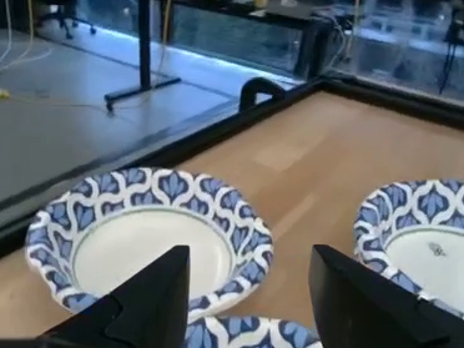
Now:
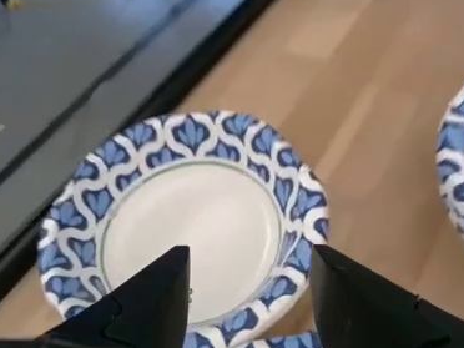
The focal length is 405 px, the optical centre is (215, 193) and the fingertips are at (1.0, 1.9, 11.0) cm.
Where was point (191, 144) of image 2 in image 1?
[171, 193]
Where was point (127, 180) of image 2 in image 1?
[111, 208]
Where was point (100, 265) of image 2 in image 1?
[72, 262]
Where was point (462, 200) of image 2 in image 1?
[368, 250]
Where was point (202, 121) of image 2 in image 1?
[185, 178]
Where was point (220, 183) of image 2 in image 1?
[186, 228]
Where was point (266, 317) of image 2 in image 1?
[217, 304]
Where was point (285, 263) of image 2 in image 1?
[237, 275]
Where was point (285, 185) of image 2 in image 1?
[241, 231]
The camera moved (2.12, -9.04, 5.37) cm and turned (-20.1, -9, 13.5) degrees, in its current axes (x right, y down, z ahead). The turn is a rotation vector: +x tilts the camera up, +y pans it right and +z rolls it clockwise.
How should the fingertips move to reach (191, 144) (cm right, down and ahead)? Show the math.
Match in image 1: (171, 193)
Lens distortion: small
With the camera's turn undone = (171, 193) rotated by (20.1, 9, -13.5) degrees = (218, 50)
Shift in y = 50 - 144 = -94 px
Pixels from centre = 50 - 193 = -143 px
Depth = (focal length × move down - pixels from centre × move ahead) / shift = (405 × (-9.04) - (-143) × 5.37) / (-94) = (-3661.2 - (-767.91)) / (-94) = -2893.29 / (-94) = 30.8 cm
Right of the camera = (x - centre x) × depth / focal length = (191 - 215) × 30.8 / 405 = -1.8 cm
Down from the camera = (y - centre y) × depth / focal length = (144 - 193) × 30.8 / 405 = -3.7 cm
Offset = (right, down, depth) - fingertips = (-1.8, -3.7, 30.8) - (1.0, 1.9, 11.0) = (-2.8, -5.6, 19.8) cm
Between the fingers? no
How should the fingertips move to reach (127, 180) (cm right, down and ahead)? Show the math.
Match in image 1: (111, 208)
Lens distortion: small
With the camera's turn undone = (111, 208) rotated by (20.1, 9, -13.5) degrees = (163, 82)
Shift in y = 82 - 180 = -98 px
Pixels from centre = 82 - 193 = -111 px
Depth = (focal length × move down - pixels from centre × move ahead) / shift = (405 × (-9.04) - (-111) × 5.37) / (-98) = (-3661.2 - (-596.07)) / (-98) = -3065.13 / (-98) = 31.3 cm
Right of the camera = (x - centre x) × depth / focal length = (127 - 215) × 31.3 / 405 = -6.8 cm
Down from the camera = (y - centre y) × depth / focal length = (180 - 193) × 31.3 / 405 = -1.0 cm
Offset = (right, down, depth) - fingertips = (-6.8, -1.0, 31.3) - (1.0, 1.9, 11.0) = (-7.8, -2.9, 20.3) cm
Between the fingers? no
